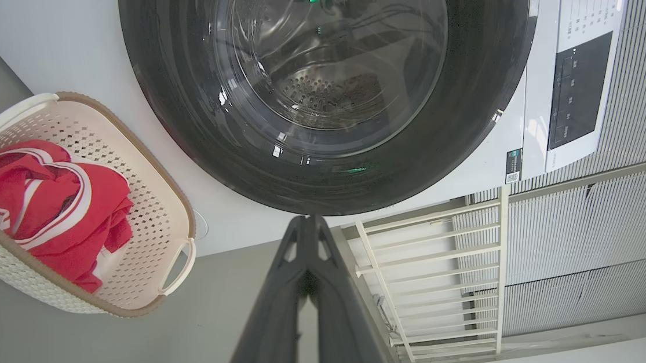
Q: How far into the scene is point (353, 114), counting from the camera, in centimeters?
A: ~45.7 cm
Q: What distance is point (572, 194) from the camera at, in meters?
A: ~1.694 m
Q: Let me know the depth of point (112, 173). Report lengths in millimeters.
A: ~427 mm
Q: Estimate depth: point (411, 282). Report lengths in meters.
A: ~2.139 m
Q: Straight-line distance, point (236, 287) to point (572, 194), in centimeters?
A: ~199.2 cm
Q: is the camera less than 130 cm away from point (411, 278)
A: No
